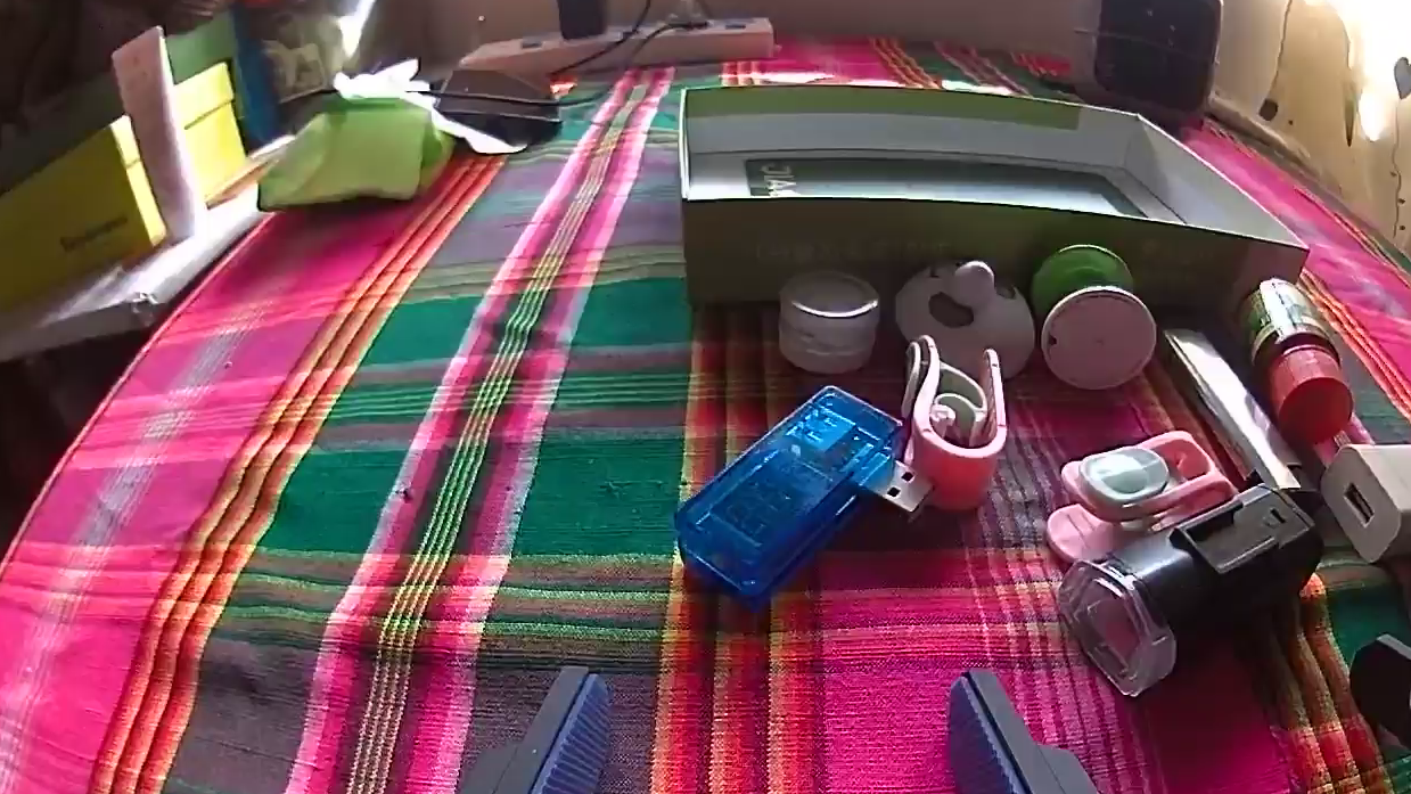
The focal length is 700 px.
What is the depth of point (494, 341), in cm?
20.2
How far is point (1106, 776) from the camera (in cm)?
11.2
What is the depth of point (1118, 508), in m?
0.13
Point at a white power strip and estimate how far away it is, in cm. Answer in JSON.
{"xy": [730, 40], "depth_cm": 45.8}
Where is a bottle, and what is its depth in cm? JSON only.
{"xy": [1287, 333], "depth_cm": 17.3}
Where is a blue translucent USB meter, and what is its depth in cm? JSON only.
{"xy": [768, 513], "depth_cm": 13.8}
